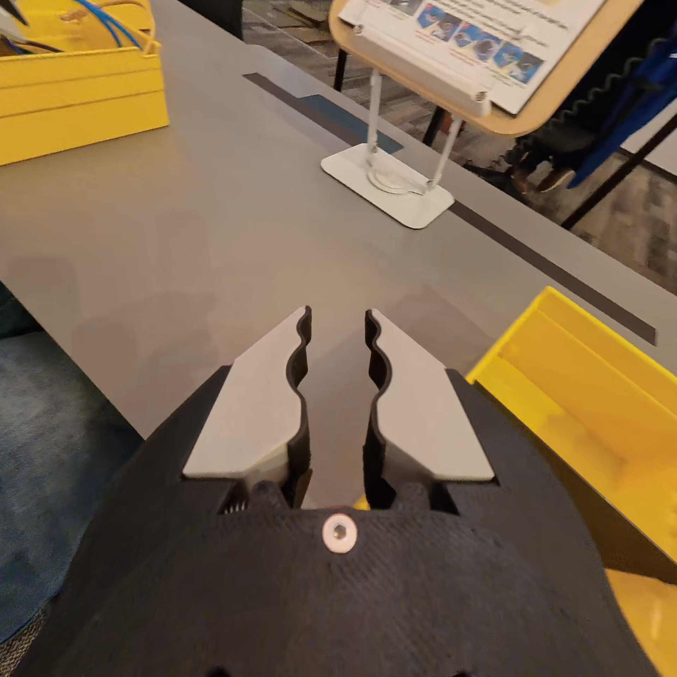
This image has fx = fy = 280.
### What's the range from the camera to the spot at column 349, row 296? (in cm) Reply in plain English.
It's about 36.9 cm away.

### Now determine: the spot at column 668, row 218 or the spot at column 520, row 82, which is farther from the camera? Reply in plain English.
The spot at column 668, row 218 is further.

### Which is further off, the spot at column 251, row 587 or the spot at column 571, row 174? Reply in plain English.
The spot at column 571, row 174 is more distant.

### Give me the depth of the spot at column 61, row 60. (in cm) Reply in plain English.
33.8 cm from the camera.

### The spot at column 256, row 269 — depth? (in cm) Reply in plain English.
35.9 cm from the camera.

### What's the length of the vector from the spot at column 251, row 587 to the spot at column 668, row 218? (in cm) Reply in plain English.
Somewhere around 407.5 cm.

